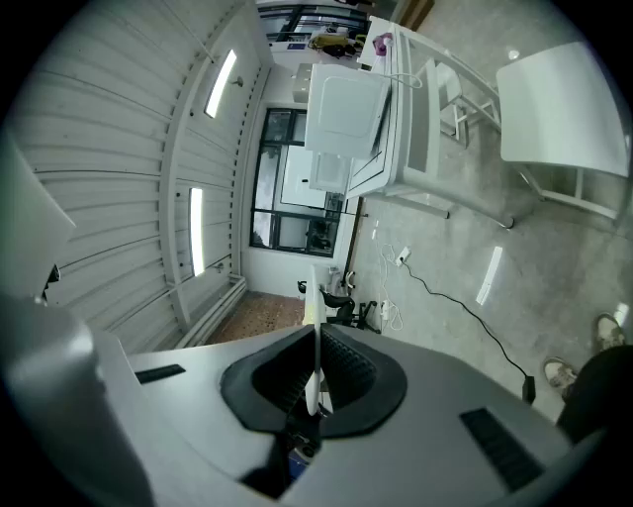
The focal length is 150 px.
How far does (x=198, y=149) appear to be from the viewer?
1.674 metres

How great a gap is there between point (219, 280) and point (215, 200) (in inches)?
69.51

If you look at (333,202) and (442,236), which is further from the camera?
(333,202)

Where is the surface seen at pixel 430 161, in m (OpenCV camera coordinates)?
(0.363, -0.298, 0.378)

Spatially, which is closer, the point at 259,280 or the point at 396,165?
the point at 396,165

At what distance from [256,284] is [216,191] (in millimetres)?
2346

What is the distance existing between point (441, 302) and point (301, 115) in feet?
14.065

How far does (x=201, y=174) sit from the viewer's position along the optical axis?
1.974 metres

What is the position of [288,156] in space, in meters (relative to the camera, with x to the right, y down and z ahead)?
(-0.610, -1.860, 2.577)

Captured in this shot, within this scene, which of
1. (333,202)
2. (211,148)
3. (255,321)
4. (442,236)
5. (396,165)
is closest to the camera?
(396,165)

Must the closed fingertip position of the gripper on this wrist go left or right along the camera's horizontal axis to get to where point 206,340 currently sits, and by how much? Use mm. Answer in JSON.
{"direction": "left", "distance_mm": 1888}

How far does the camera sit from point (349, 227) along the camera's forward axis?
3.062 m

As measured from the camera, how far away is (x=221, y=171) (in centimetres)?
251.9

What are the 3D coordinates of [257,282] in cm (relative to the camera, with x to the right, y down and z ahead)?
(-156.4, 75.3, 356.2)

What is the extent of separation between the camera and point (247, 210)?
3245 millimetres

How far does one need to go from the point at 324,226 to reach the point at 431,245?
272.1cm

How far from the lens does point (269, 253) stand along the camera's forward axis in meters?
3.412

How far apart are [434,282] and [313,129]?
3.876 ft

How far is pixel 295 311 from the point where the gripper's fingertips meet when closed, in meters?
3.513

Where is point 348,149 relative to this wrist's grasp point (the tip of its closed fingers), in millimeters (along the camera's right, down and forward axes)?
(113, -436, 375)

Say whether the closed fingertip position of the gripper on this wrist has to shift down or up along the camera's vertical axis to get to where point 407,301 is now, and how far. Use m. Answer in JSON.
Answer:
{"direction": "down", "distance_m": 0.367}

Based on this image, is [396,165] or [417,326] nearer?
[396,165]

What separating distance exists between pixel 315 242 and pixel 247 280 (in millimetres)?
1962

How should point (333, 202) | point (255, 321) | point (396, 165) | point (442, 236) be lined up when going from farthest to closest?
point (333, 202) > point (255, 321) > point (442, 236) > point (396, 165)

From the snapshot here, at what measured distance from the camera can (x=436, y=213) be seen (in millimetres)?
899

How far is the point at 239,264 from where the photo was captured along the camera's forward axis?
11.239ft

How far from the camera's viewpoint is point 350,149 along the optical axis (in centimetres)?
48.0
